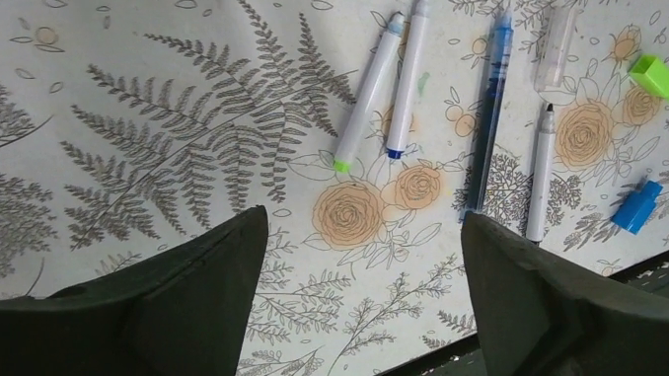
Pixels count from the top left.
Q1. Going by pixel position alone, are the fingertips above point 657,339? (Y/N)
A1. Y

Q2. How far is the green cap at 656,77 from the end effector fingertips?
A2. 20 centimeters

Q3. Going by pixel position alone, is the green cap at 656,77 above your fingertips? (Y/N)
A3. Y

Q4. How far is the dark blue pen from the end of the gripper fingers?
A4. 11 centimeters

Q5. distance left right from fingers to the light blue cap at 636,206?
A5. Right 17 centimeters

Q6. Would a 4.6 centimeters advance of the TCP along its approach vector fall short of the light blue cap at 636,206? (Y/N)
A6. Y

